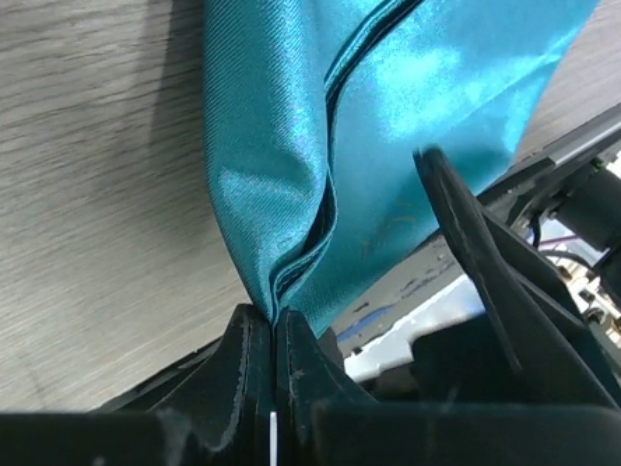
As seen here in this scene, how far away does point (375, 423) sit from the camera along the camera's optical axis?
0.034 metres

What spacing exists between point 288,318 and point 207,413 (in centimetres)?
5.3

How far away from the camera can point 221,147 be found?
0.433 feet

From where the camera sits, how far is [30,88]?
4.07 inches

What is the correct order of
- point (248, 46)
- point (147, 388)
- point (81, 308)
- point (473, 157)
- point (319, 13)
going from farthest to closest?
point (473, 157) → point (147, 388) → point (81, 308) → point (319, 13) → point (248, 46)

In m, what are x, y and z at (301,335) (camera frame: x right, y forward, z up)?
(-0.002, 0.112, -0.021)

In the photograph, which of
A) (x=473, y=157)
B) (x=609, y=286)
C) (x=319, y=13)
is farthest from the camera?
(x=609, y=286)

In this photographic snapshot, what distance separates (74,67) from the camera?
0.107 meters

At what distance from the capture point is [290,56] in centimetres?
12.0

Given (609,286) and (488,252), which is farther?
(609,286)

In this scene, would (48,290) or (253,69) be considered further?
(48,290)

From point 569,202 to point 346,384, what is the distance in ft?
1.563

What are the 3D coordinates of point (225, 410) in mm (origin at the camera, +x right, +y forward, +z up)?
(-12, 74, -24)

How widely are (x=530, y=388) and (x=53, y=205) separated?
0.425ft

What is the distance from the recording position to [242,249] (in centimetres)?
13.7

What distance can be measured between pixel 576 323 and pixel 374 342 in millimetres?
267

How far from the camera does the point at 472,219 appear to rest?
6.13 inches

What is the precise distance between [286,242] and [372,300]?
0.809 feet

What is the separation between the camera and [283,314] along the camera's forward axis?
0.418ft

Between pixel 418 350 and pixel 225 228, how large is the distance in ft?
0.354

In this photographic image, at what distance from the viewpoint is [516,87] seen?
0.245 m

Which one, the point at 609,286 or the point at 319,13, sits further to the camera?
the point at 609,286

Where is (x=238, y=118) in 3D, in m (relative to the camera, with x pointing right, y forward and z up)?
(-0.017, 0.128, 0.027)
